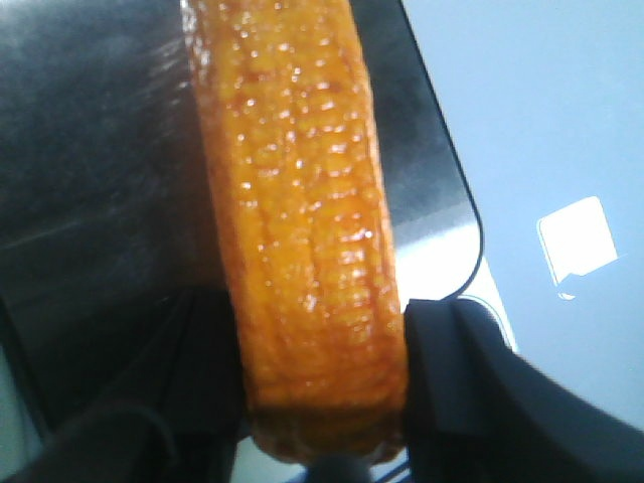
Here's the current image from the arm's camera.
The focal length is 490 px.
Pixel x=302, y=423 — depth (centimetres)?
About 9.1 centimetres from the camera.
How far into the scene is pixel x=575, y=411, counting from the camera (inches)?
I'd say 2.8 inches.
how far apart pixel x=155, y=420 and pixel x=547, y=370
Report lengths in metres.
~0.199 metres
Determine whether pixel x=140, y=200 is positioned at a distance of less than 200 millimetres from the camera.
Yes
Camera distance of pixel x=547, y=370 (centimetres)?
Around 22.4 centimetres.
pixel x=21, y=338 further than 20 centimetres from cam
No
